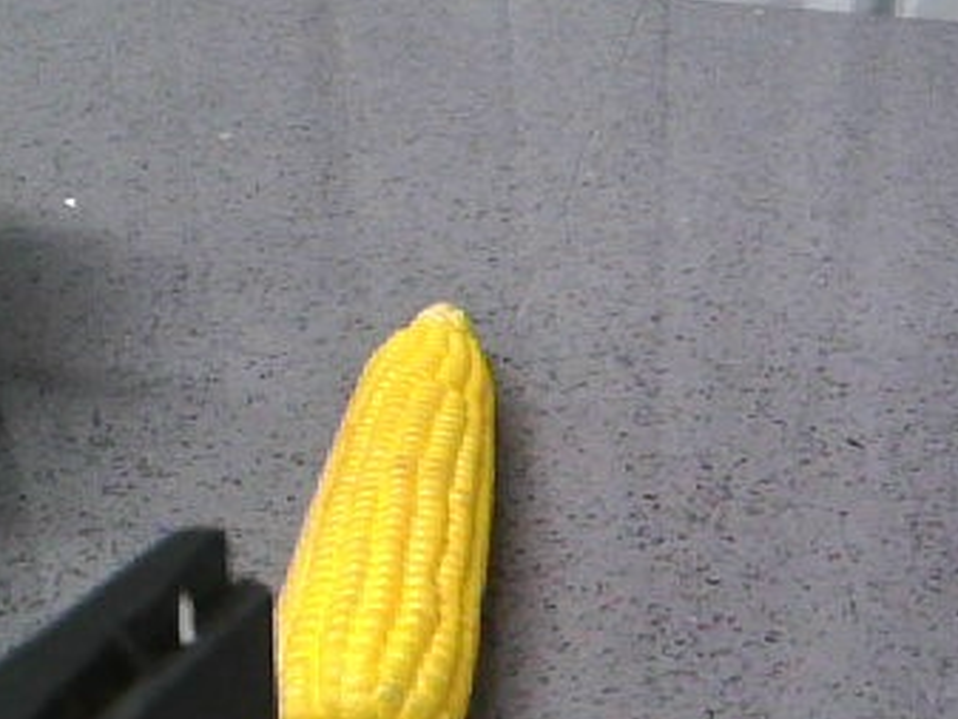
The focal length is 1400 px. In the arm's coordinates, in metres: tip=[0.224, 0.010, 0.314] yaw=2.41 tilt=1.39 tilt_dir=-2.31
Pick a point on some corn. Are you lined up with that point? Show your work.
Corn: pixel (390, 549)
Going straight down, the gripper lands: below the picture
Error right in the picture: about -0.075 m
Error up in the picture: about 0.172 m
Picture right, in the arm's axes = (cos(yaw), sin(yaw)) = (cos(2.41), sin(2.41)) = (-0.744, 0.668)
Picture up, in the arm's axes = (-sin(yaw), cos(yaw)) = (-0.668, -0.744)
Move = error right * picture right + error up * picture up = -0.075 * (-0.744, 0.668) + 0.172 * (-0.668, -0.744) = (-0.059, -0.178) m
New position = tip + move = (0.224, 0.010) + (-0.059, -0.178) = (0.165, -0.168) m
Distance to move = sqrt((-0.059)^2 + (-0.178)^2) = 0.188 m
Lined up (within 0.02 m)? 0.188 >= 0.02, so no
